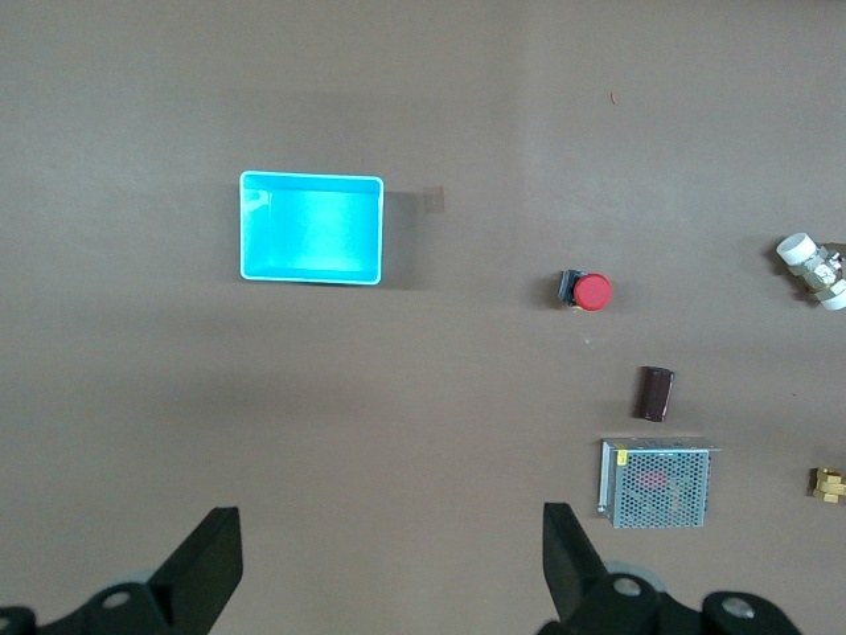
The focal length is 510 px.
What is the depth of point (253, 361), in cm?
60.8
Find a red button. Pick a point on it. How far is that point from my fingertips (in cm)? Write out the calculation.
Where the fingertips would meet: pixel (394, 517), depth ≈ 16.4 cm
Red button: pixel (591, 291), depth ≈ 52.3 cm
Ahead = object depth − fingertip depth = 52.3 − 16.4 = 35.9 cm
Right of the fingertips ≈ 17.8 cm
Down from the fingertips ≈ -9.4 cm
Straight-line distance = √(ahead² + right² + down²) = √(35.9² + 17.8² + (-9.4)²) = 41.2 cm
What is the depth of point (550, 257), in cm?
59.3
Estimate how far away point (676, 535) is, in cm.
64.7
